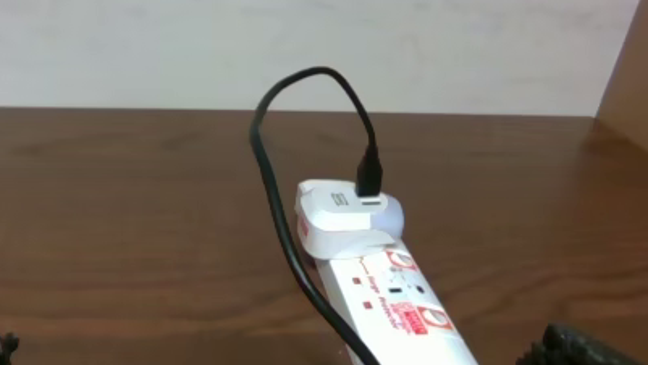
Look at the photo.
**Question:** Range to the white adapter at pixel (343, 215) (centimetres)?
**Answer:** Approximately 35 cm.

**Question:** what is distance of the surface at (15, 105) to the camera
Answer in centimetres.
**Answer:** Approximately 55 cm.

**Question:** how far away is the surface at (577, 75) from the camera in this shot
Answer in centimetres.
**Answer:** Approximately 72 cm.

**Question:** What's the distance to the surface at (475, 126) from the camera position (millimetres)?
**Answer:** Approximately 672 mm.

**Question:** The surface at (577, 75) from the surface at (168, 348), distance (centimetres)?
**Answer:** Approximately 63 cm.

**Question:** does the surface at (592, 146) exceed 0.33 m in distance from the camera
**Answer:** Yes.

